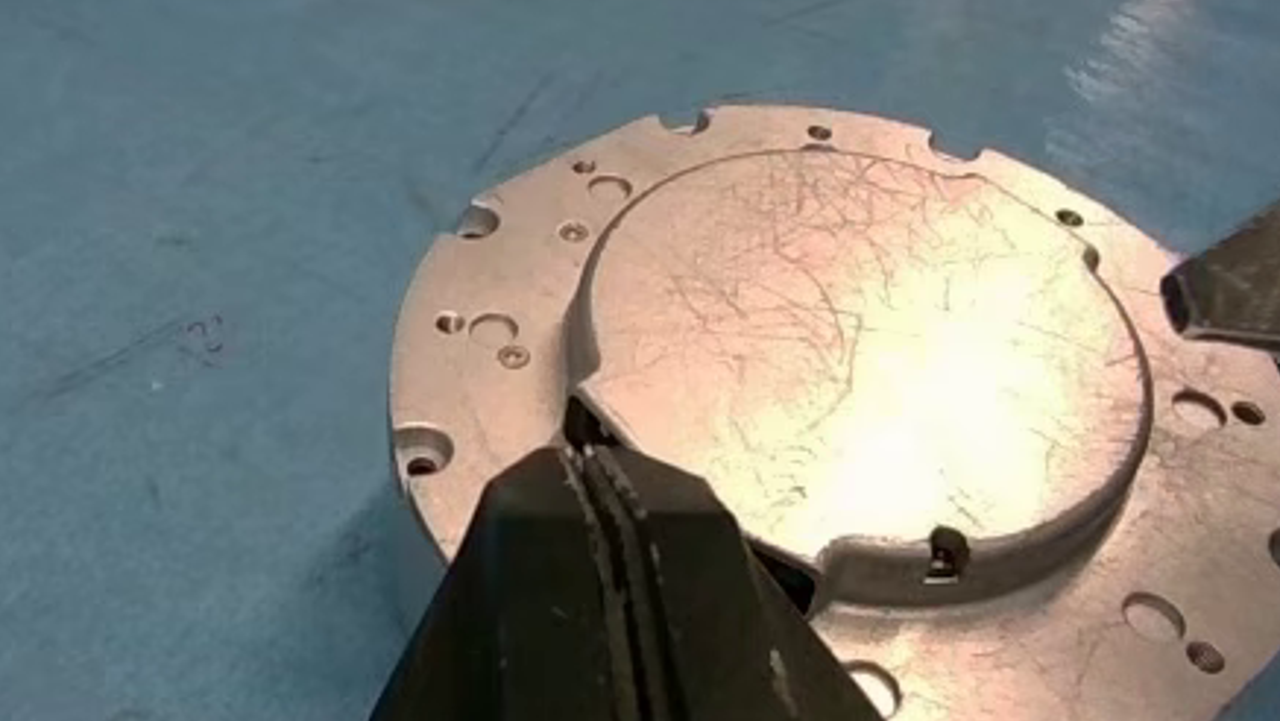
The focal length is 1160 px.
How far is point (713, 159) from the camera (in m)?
0.145
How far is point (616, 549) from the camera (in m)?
0.081
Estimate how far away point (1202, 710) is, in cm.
9.6
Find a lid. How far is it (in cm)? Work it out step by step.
Location: (862, 353)
Edge pixels: (490, 189), (1235, 693)
Span in the image = √((1235 − 490)² + (693 − 189)²) = 899 px
Actual span ≈ 9.2 cm
Distance from the camera = focal length × actual span / span in the image = 1160 × 9.2 / 899 = 11.9 cm
